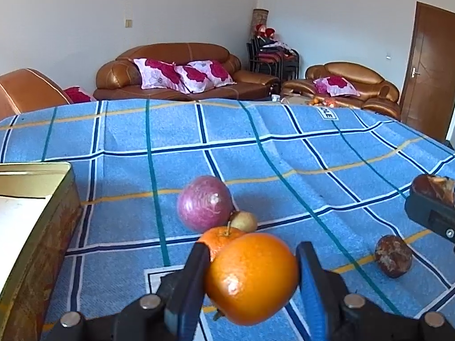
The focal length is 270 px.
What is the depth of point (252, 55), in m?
3.78
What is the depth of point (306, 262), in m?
0.10
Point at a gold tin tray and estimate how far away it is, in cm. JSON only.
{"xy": [45, 261], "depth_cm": 15.4}
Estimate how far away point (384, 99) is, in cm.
321.0
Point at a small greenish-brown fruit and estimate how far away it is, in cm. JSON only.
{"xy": [244, 221], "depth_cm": 23.8}
